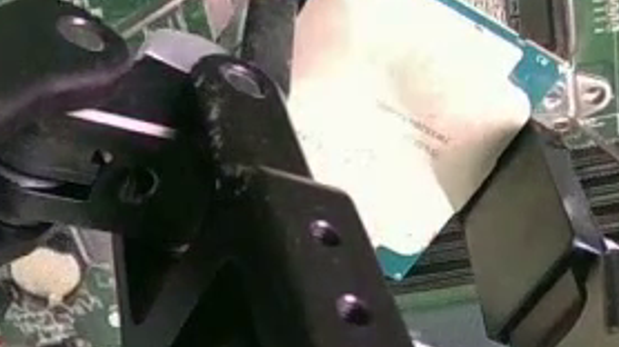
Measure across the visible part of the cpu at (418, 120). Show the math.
Physical size ≈ 4.3 cm
Endpoints: (296, 18), (485, 176)
Size in pixels = sqrt((485 - 296)^2 + (176 - 18)^2) = 246 px
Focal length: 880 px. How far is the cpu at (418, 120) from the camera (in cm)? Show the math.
Distance = focal length * physical size / size in pixels = 880 * 4.3 / 246 = 15.4 cm
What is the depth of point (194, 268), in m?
0.097
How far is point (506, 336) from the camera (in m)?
0.131
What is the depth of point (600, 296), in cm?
11.4
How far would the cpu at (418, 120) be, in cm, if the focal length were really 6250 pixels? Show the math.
Distance = focal length * physical size / size in pixels = 6250 * 4.3 / 246 = 109.2 cm
